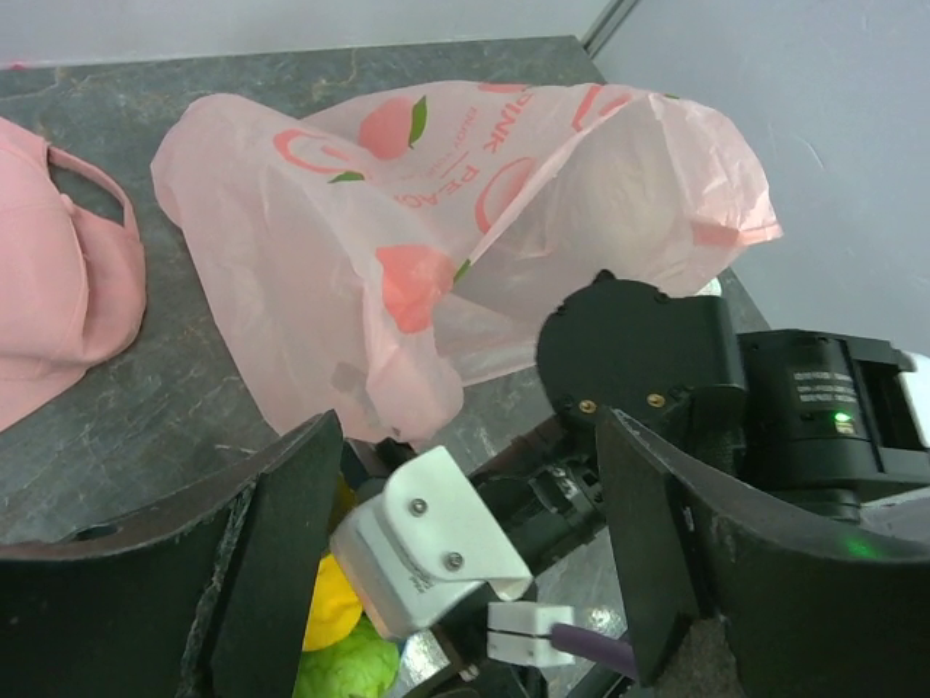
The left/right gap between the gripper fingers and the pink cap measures 26.4 cm left.
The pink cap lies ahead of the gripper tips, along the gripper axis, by 20.3 cm.
